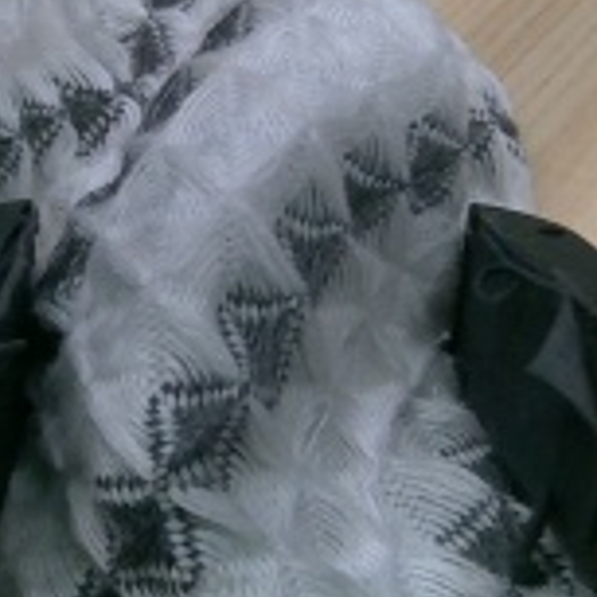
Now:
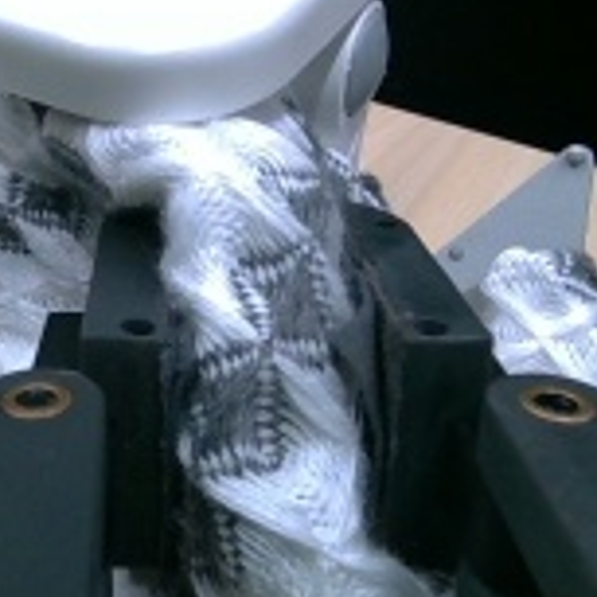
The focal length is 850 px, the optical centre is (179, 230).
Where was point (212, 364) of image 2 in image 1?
moved
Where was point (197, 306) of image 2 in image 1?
moved
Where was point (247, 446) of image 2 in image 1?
moved
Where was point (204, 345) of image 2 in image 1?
moved
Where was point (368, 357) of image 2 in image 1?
on the gripper
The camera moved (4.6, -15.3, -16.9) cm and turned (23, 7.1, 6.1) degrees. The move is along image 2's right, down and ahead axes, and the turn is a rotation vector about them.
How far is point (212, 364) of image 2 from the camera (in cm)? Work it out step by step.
In image 1: it moved, so can't triangulate
Estimated depth: about 8.2 cm
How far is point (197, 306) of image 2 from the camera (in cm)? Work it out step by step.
In image 1: it moved, so can't triangulate
Estimated depth: about 8.4 cm
